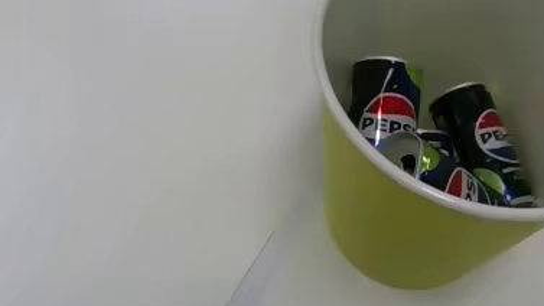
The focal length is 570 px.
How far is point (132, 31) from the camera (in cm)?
56.2
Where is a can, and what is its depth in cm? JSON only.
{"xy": [381, 95], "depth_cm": 38.7}
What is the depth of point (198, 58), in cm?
55.9
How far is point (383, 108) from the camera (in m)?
0.385
